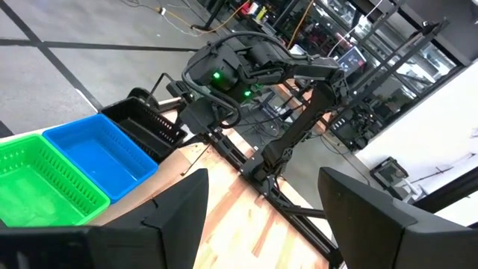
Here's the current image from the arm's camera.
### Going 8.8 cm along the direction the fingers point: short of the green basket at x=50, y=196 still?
Yes

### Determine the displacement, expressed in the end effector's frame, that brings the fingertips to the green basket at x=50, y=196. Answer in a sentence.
Move the gripper 0.300 m left, 0.153 m down and 0.213 m forward.

